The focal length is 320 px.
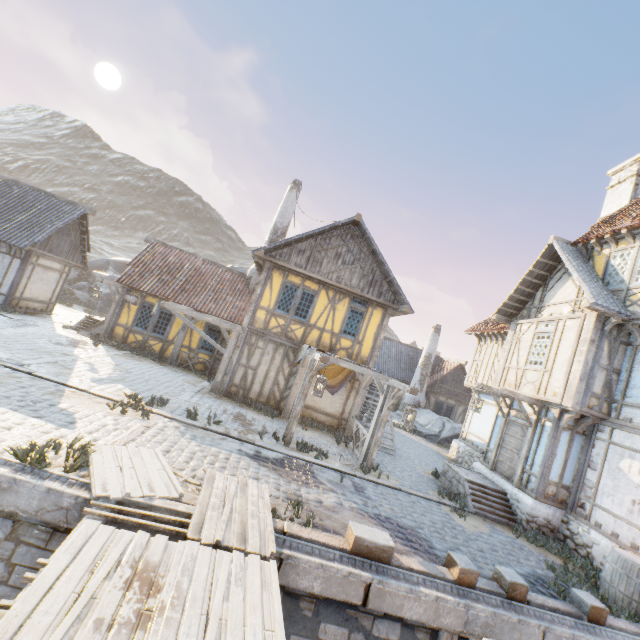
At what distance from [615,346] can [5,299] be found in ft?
78.7

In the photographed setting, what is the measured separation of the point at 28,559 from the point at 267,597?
353 cm

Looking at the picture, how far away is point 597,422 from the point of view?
9.72 m

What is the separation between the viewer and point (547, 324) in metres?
11.6

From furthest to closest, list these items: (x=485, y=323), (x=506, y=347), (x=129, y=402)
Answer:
(x=485, y=323) → (x=506, y=347) → (x=129, y=402)

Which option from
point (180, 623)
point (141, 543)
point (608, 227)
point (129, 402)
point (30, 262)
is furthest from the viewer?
point (30, 262)

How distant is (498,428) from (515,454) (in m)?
1.47

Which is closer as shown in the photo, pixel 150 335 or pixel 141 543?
pixel 141 543

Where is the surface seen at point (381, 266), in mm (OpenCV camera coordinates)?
(2638, -2295, 13727)

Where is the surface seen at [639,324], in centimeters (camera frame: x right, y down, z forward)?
(925, 13, 927)

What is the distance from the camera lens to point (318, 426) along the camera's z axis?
43.6 feet

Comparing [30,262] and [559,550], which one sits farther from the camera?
[30,262]

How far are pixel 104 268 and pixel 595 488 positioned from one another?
43698 mm

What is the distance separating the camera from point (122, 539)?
3.77 metres

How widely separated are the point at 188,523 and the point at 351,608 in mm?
2944

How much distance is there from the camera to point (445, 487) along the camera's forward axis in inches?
449

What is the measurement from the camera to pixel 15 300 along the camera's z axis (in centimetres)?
1503

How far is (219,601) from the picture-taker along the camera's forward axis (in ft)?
11.0

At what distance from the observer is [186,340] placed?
1599 centimetres

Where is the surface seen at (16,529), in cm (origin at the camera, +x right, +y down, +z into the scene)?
(-426, 294, 449)

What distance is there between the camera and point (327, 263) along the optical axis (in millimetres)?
13695

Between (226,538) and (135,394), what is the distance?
6074 millimetres

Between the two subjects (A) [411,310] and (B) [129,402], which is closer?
(B) [129,402]
